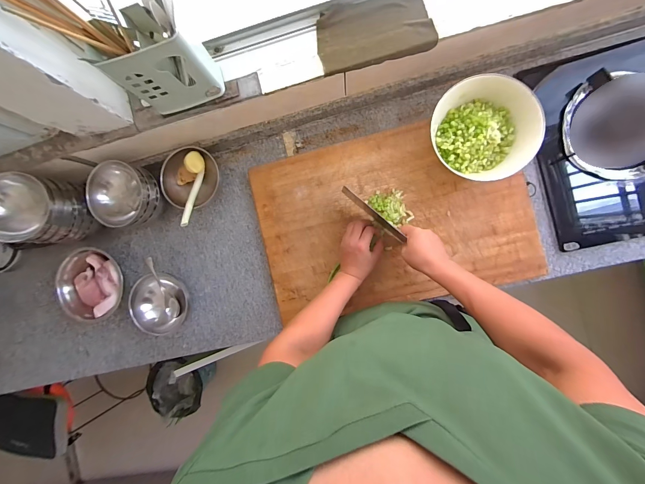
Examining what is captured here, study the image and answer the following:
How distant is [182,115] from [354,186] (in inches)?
15.22

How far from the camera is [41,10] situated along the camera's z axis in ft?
1.29

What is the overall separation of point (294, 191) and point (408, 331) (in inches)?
16.88

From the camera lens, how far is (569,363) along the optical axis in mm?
330

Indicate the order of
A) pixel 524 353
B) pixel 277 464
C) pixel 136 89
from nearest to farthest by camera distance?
1. pixel 277 464
2. pixel 524 353
3. pixel 136 89

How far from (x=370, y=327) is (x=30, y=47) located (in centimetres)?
61.4

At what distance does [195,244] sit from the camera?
744 millimetres

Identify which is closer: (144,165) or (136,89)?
(136,89)

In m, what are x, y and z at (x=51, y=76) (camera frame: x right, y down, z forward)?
(-0.401, -0.246, 0.430)

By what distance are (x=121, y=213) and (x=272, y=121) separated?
404mm

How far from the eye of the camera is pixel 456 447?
210 millimetres

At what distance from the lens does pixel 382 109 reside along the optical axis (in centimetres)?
68.5

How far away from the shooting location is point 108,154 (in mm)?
662

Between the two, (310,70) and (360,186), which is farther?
(360,186)

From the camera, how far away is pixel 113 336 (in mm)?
787

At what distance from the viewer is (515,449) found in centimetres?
20.8

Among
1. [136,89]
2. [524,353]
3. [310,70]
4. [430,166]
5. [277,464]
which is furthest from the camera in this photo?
[430,166]

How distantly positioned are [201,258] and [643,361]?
1848 mm

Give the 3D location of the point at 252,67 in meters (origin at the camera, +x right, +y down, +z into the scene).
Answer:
(-0.136, -0.339, 0.565)

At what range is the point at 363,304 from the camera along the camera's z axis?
2.164 feet

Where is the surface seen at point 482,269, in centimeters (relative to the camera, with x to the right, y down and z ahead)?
(35.2, 6.1, 63.8)

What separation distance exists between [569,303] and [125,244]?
5.810ft

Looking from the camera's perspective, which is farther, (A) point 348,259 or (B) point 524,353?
(A) point 348,259
